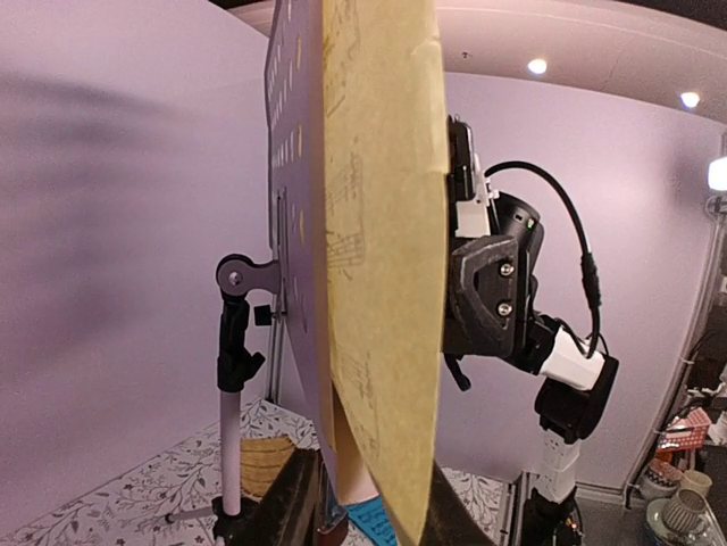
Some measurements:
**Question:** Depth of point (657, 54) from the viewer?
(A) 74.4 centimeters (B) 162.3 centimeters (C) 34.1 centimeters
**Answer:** (B)

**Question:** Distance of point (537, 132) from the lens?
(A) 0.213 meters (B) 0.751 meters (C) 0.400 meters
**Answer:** (B)

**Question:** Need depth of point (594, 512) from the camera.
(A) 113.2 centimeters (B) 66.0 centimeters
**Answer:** (B)

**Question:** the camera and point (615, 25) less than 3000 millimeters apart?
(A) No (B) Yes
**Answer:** (B)

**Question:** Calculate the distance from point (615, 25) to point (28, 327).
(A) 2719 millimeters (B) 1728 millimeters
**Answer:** (A)

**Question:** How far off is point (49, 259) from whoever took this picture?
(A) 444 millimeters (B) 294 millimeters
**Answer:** (A)

